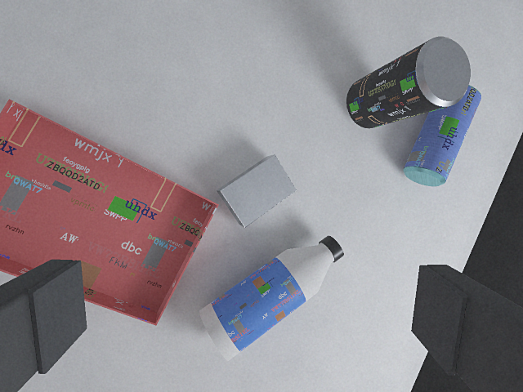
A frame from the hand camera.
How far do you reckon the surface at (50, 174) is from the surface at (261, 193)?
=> ~21cm
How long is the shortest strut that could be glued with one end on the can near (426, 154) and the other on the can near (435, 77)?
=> ~5cm
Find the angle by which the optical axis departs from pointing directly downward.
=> ~17 deg
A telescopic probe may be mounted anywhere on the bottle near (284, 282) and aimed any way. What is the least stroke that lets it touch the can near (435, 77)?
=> ~15cm
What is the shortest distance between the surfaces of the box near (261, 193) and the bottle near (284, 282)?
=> ~5cm
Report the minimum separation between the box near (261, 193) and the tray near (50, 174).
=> ~1cm
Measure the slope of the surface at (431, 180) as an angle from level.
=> ~88 deg
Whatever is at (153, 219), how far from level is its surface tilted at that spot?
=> ~0 deg
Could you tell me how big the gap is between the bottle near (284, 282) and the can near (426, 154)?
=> ~15cm
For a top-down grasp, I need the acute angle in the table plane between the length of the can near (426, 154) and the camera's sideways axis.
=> ~62 deg
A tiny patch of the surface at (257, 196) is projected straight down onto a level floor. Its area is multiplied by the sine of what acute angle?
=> ~90 deg
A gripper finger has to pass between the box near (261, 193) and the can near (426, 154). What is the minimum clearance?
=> ~17cm
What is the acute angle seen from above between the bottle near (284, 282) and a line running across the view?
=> ~31 deg
